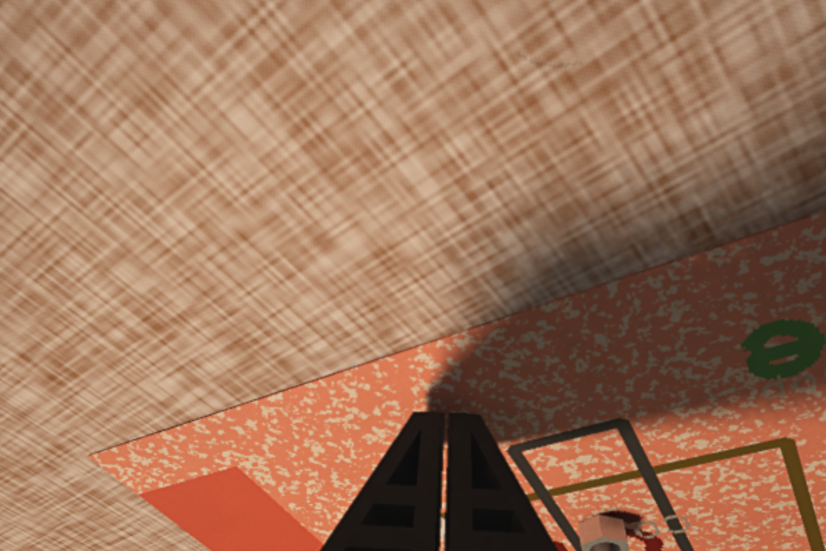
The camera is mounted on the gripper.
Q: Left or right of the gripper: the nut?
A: right
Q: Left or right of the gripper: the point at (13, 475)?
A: left
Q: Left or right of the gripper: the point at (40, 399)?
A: left
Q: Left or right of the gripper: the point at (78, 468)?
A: left
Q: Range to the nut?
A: 120 mm
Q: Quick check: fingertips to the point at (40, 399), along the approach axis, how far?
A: 6 mm
